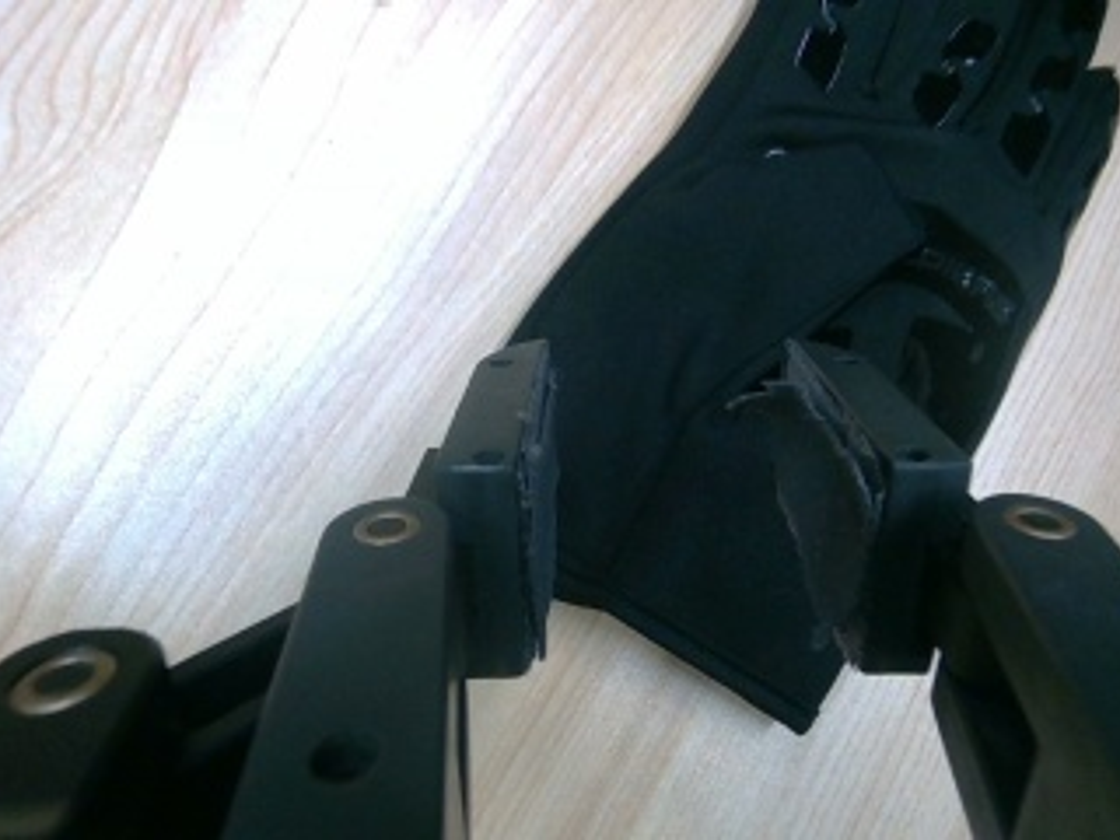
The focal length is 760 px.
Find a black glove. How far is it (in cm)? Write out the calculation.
Position in the image: (855, 201)
Edge pixels: (633, 185), (996, 397)
Apparent span = √((996 - 633)² + (397 - 185)²) = 420 px
Actual span ≈ 9.6 cm
Depth = focal length × actual span / apparent span = 760 × 9.6 / 420 = 17.4 cm
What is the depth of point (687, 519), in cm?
15.4
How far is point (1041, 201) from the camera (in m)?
0.18
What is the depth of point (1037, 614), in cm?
6.3
